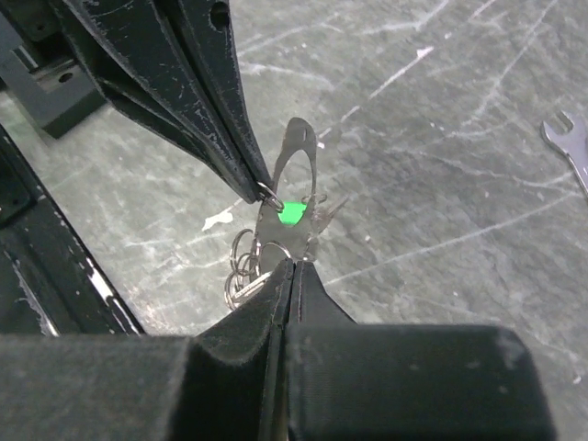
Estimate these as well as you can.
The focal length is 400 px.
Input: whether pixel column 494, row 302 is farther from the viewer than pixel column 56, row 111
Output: no
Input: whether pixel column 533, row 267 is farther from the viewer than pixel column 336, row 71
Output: no
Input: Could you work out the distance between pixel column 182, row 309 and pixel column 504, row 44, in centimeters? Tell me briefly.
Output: roughly 45.4 cm
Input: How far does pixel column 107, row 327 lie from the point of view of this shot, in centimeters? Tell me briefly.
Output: Estimated at 39.2 cm.
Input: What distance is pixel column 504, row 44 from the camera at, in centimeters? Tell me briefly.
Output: Maybe 44.0 cm.
